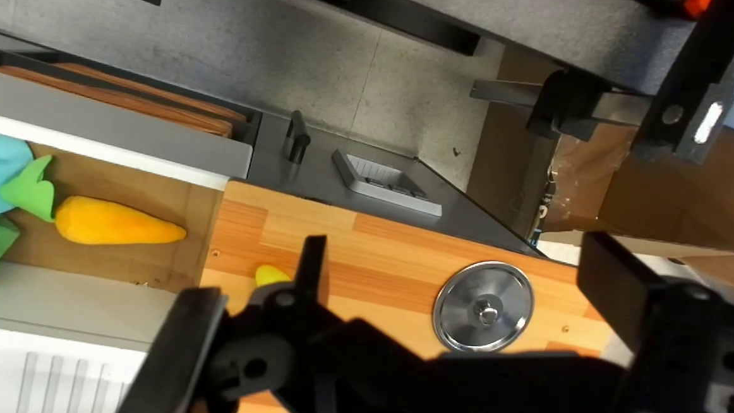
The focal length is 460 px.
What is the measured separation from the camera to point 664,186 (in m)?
0.941

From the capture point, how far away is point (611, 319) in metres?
0.140

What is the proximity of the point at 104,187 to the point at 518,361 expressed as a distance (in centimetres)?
43.0

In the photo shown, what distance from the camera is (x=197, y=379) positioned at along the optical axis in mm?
89

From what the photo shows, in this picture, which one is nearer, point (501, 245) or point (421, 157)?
point (501, 245)

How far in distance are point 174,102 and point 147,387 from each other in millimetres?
627

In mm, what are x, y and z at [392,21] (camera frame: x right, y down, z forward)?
(50, -362, 896)

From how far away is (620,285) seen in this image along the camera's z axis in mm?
134

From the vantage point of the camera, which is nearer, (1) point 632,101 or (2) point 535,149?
(1) point 632,101

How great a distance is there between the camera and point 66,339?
14.73 inches

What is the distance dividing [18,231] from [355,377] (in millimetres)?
456

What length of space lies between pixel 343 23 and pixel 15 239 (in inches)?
26.13

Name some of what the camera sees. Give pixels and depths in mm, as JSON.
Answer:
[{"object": "lid", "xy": [486, 308], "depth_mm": 430}]

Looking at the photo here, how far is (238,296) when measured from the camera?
388mm

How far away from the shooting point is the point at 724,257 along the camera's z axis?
806 mm

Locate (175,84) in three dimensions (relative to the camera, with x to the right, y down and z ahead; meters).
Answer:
(-0.359, -0.230, 0.877)

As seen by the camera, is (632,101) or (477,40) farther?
(477,40)

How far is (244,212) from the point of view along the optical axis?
1.204ft
